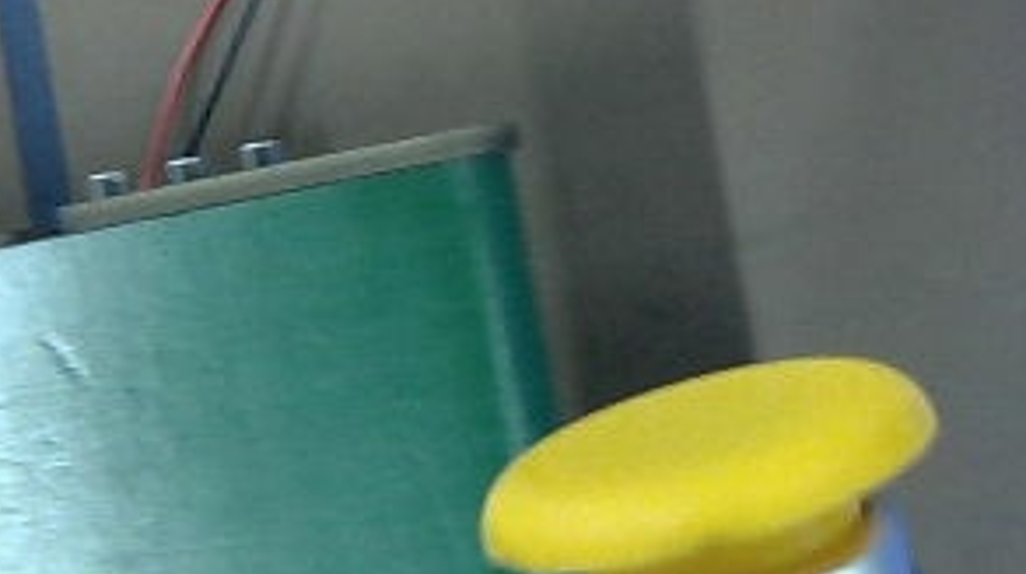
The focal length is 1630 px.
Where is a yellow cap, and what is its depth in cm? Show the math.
Pixel: (712, 488)
Edge pixels: (488, 548), (930, 438)
Size in pixels = sqrt((930 - 488)^2 + (548 - 438)^2) = 455 px
Real size ≈ 4.1 cm
Distance = focal length * real size / size in pixels = 1630 * 4.1 / 455 = 14.7 cm
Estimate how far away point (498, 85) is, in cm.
36.3
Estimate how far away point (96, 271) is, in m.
0.295
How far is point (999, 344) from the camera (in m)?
0.363
